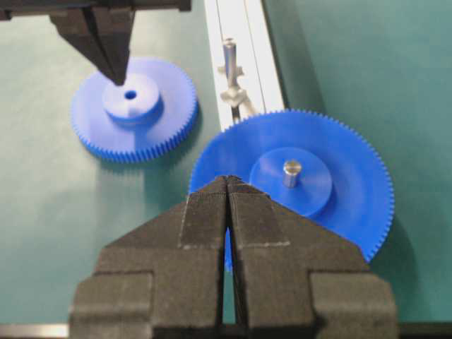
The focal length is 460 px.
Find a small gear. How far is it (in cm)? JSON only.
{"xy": [134, 121], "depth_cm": 42.8}
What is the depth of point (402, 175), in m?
0.407
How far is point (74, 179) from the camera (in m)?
0.431
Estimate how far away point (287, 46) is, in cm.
50.2
